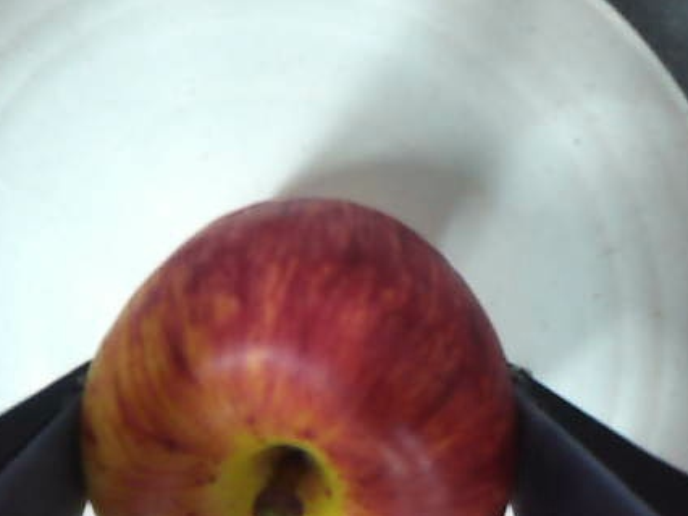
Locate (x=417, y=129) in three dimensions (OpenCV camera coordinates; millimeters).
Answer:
(16, -29, 161)

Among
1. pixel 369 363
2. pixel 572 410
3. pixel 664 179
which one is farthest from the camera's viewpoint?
pixel 664 179

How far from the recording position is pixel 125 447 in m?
0.099

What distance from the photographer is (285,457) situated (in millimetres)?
108

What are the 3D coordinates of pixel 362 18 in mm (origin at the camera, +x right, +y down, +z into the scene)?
(4, -51, 154)

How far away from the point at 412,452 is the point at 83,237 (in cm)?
10.5

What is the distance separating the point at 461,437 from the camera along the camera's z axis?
0.324ft

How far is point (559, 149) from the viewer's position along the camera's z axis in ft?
0.507

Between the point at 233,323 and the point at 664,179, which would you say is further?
the point at 664,179

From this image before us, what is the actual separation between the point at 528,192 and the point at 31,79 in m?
0.112

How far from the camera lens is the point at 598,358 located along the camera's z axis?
16.3 centimetres

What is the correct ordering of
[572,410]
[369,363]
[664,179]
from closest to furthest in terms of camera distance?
1. [369,363]
2. [572,410]
3. [664,179]

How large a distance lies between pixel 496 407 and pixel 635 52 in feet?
0.256

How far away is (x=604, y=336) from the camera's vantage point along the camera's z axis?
161 mm

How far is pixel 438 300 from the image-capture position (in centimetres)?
10.4

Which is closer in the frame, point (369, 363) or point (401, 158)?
point (369, 363)

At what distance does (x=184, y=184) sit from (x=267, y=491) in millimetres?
84

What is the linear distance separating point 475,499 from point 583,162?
8.1 cm

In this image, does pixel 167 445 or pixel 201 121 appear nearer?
pixel 167 445

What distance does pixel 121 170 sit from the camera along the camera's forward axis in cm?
16.6

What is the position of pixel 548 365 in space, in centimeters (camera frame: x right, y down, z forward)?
(4.6, 2.4, 16.6)

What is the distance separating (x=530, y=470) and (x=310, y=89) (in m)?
0.091

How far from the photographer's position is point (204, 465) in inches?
3.86
